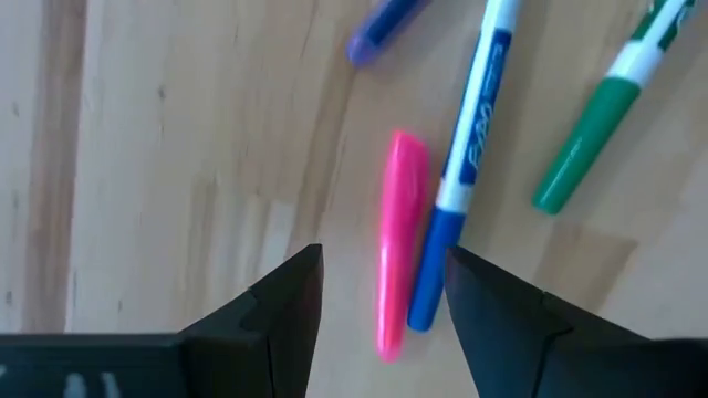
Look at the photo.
[INFO] estimated depth of the spot at pixel (162, 322): 151mm
[INFO] camera-to-pink marker near (395, 239) distance: 130mm
[INFO] the green marker near (603, 139)–the pink marker near (395, 239) distance: 76mm
[INFO] estimated depth of the purple marker near (381, 27): 116mm
[INFO] the spot at pixel (25, 289) camera depth: 152mm
